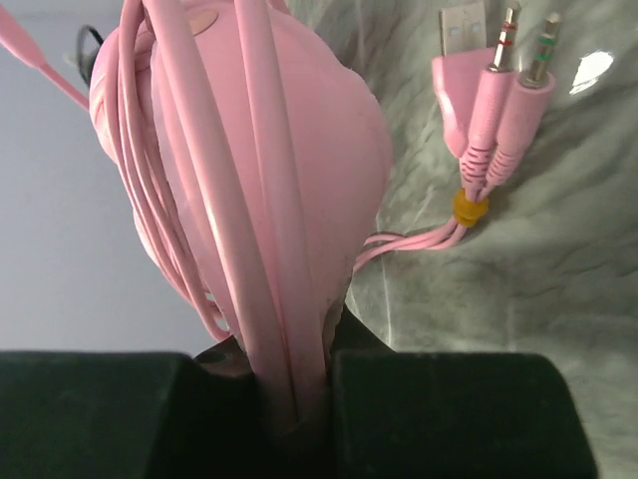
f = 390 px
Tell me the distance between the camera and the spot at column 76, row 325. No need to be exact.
~69 cm

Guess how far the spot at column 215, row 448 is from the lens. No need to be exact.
~5 cm

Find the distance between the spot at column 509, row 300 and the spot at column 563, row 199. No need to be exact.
~4 cm

